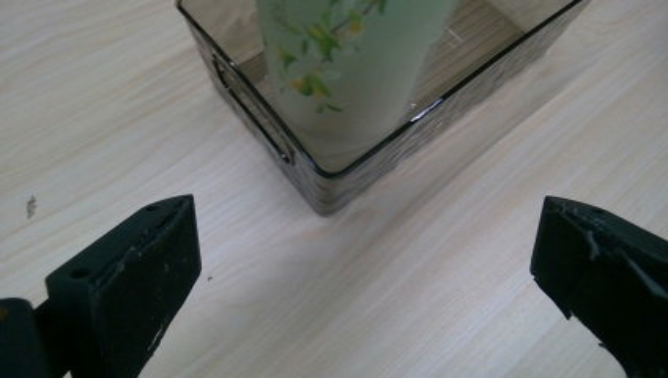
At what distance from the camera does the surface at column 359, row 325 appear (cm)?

~21.7 centimeters

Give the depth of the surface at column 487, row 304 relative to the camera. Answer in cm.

~22.6 centimeters

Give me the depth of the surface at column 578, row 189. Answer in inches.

~10.2 inches

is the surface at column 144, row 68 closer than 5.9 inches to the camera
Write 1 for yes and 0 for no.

0

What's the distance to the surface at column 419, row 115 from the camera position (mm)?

~183 millimeters

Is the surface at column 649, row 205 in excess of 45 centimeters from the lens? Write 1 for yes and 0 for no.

0

